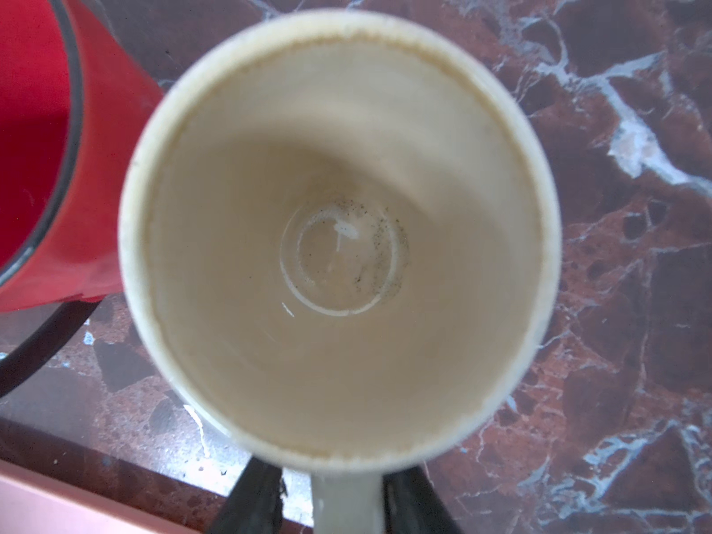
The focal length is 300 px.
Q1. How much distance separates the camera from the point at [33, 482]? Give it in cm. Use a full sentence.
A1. The z-distance from the camera to the point at [33, 482] is 12.7cm.

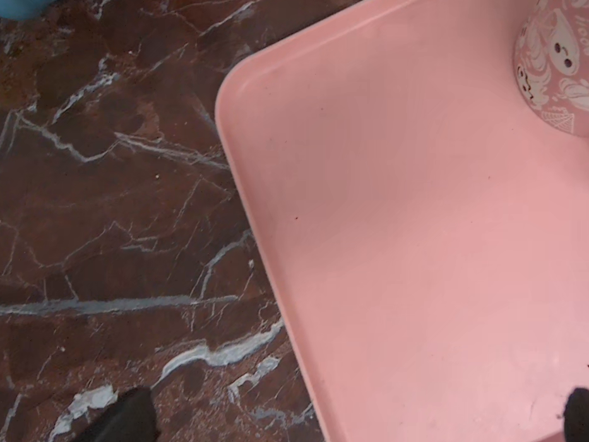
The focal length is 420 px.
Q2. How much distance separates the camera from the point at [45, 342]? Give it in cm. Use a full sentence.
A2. The z-distance from the camera to the point at [45, 342] is 31.1cm.

